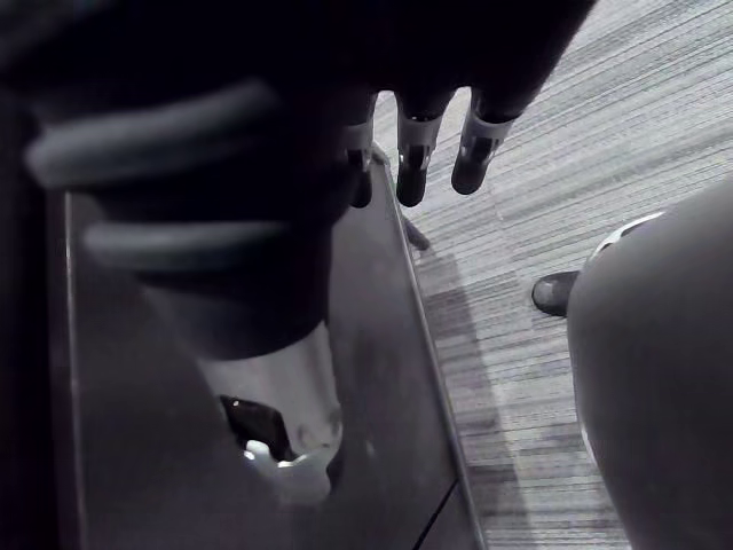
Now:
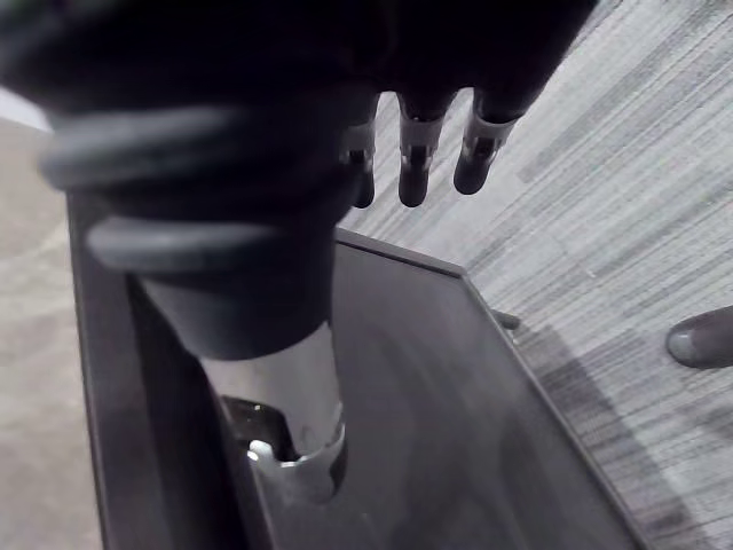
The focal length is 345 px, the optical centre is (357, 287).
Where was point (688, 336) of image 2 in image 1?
[551, 285]
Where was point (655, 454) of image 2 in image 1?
[492, 373]
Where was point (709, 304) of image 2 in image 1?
[578, 264]
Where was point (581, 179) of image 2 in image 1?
[526, 127]
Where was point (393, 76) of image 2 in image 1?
on the gripper
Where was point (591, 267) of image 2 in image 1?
[503, 211]
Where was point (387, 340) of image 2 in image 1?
hidden
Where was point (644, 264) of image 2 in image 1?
[544, 218]
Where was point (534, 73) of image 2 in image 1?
on the gripper
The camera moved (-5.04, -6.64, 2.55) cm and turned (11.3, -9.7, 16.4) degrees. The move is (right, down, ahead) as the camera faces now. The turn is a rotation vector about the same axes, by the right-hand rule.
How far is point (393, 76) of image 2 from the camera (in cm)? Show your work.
In image 1: it moves with the camera, so can't triangulate
Depth ≈ 6.8 cm
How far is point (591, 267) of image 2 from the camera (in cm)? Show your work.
In image 1: (503, 211)
Lens distortion: small
Corrected for the turn = (503, 211) rotated by (-11.3, 9.7, -16.4) degrees = (550, 228)
Disparity in x = 550 − 591 = -41 px
Pixels from centre = 550 − 357 = 193 px
Depth = (focal length × move right − pixels from centre × move ahead) / disparity = (345 × (-5.04) − 193 × 2.55) / (-41) = (-1738.8 − 492.15) / (-41) = -2230.95 / (-41) = 54.4 cm
